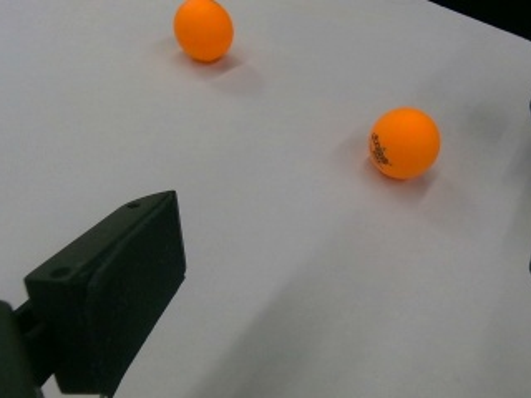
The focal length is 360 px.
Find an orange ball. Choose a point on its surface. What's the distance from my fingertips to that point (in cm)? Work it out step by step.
Where the fingertips would meet: at (350, 205), depth ≈ 11.2 cm
Orange ball: at (203, 19), depth ≈ 23.6 cm
Ahead = object depth − fingertip depth = 23.6 − 11.2 = 12.4 cm
Right of the fingertips ≈ -8.6 cm
Down from the fingertips ≈ -12.1 cm
Distance = √(ahead² + right² + down²) = √(12.4² + (-8.6)² + (-12.1)²) = 19.3 cm
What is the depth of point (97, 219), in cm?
16.6
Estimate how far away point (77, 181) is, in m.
0.178
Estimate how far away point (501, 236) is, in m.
0.202
